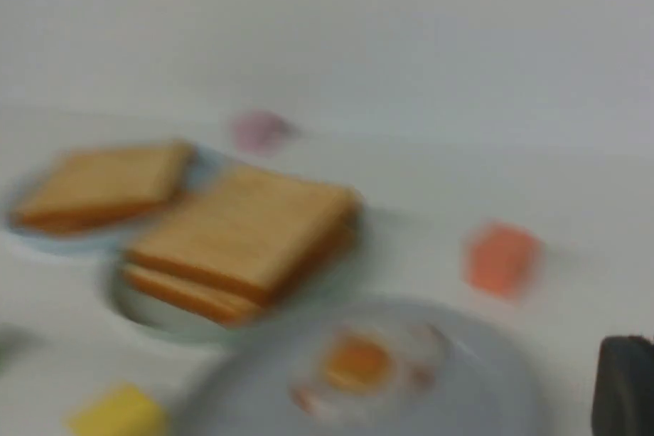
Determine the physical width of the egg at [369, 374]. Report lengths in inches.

The width across the egg at [369, 374] works out to 3.3 inches.

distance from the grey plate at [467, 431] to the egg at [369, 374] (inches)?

The vector from the grey plate at [467, 431] to the egg at [369, 374] has a length of 2.4 inches.

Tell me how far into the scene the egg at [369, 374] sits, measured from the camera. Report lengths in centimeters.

Along the camera's viewing axis, the egg at [369, 374] is 35.3 centimeters out.

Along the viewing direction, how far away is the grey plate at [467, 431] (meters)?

The depth of the grey plate at [467, 431] is 0.330 meters.

